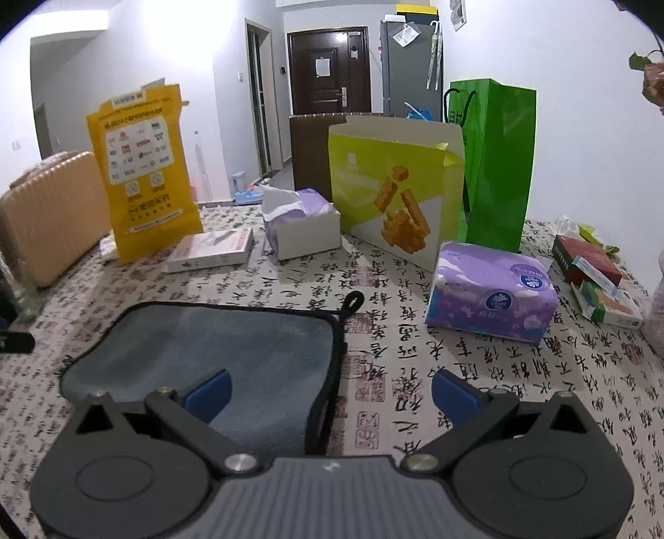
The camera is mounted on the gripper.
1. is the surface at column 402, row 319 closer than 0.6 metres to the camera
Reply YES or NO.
YES
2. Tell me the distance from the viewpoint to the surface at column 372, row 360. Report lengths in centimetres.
Approx. 29.3 centimetres
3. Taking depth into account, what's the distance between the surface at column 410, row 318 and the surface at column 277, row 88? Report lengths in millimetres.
Approx. 4381 millimetres
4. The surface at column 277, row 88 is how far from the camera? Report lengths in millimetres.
Approx. 3492 millimetres
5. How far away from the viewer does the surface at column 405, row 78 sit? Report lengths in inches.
Approx. 90.1 inches
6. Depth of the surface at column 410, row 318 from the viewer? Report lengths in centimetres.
Approx. 33.7 centimetres
